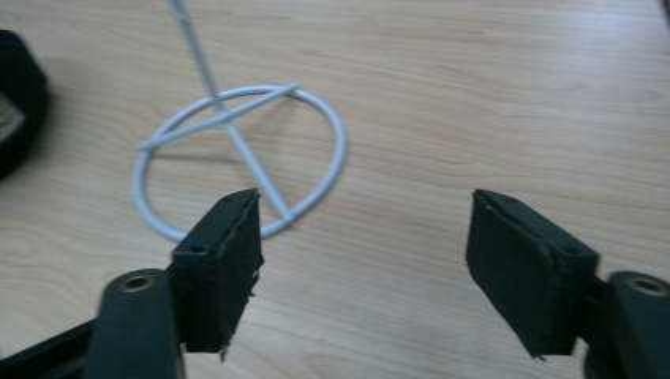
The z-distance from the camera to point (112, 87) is 290 millimeters.
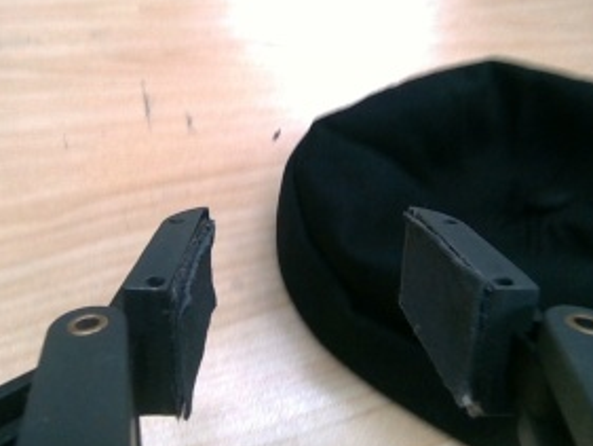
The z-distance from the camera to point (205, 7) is 315 millimeters.
